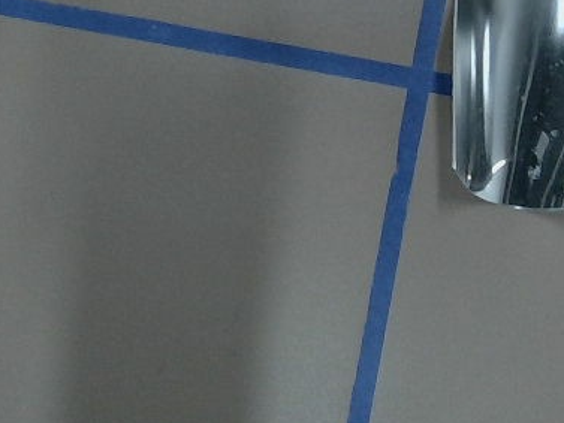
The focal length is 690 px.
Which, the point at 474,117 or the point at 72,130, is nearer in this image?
the point at 474,117

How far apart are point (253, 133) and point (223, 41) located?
1.73 inches

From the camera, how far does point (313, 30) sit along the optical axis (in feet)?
1.01

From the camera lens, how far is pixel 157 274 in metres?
0.33

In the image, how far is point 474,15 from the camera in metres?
0.28

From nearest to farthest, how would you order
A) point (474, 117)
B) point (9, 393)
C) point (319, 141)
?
point (474, 117), point (319, 141), point (9, 393)

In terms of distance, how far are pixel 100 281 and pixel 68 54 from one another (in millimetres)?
104

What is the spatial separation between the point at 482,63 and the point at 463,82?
1.2 centimetres

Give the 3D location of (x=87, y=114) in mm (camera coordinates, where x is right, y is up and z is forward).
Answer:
(-87, 44, 321)

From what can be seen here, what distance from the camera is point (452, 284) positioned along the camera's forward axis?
0.31 meters

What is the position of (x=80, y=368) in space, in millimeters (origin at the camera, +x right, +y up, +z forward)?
(-91, -71, 332)

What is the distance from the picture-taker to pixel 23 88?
322mm

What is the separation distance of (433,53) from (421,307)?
0.12 metres

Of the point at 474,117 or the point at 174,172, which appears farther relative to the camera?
the point at 174,172

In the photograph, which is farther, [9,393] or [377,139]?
[9,393]

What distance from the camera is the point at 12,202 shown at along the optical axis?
12.90 inches

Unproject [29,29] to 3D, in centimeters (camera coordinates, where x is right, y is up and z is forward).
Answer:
(-11.4, 8.3, 31.9)

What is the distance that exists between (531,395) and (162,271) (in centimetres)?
17.8

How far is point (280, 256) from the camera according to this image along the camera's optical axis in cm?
32.0

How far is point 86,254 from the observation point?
0.33m

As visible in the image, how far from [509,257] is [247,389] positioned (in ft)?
0.44

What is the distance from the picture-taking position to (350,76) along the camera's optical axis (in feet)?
1.01

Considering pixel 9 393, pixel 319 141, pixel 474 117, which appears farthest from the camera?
pixel 9 393
